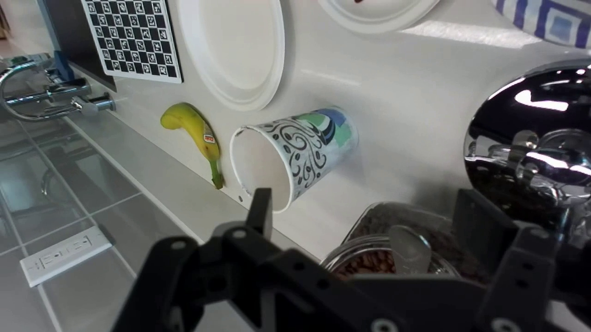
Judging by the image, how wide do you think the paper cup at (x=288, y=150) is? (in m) 0.069 meters
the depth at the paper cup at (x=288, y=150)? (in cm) 28.2 centimeters
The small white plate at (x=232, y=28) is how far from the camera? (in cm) 43.8 centimeters
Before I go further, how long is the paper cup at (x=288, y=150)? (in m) 0.124 meters
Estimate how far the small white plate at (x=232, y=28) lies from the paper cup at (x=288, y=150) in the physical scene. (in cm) 24.0 centimeters
